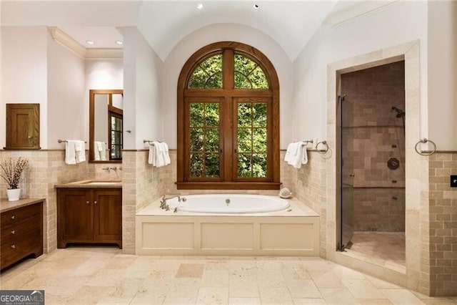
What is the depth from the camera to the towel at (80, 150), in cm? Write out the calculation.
Opposite edges: (79, 140), (80, 162)
True size across the view: about 31.2 cm
Apparent size = sqrt((80 - 79)^2 + (162 - 140)^2) = 22 px
Focal length: about 270 px
Depth = focal length * true size / apparent size = 270 * 31.2 / 22 = 382.9 cm
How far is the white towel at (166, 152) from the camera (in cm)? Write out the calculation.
Opposite edges: (163, 141), (168, 165)
True size across the view: about 34.5 cm
Apparent size = sqrt((168 - 163)^2 + (165 - 141)^2) = 25 px
Depth = focal length * true size / apparent size = 270 * 34.5 / 25 = 372.6 cm
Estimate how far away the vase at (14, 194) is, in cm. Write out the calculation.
Opposite edges: (6, 194), (20, 194)
True size across the view: about 15.6 cm
Apparent size = 20 - 6 = 14 px
Depth = focal length * true size / apparent size = 270 * 15.6 / 14 = 300.9 cm
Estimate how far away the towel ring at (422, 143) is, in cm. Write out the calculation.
Opposite edges: (414, 147), (436, 147)
True size across the view: about 20.1 cm
Apparent size = 436 - 414 = 22 px
Depth = focal length * true size / apparent size = 270 * 20.1 / 22 = 246.7 cm
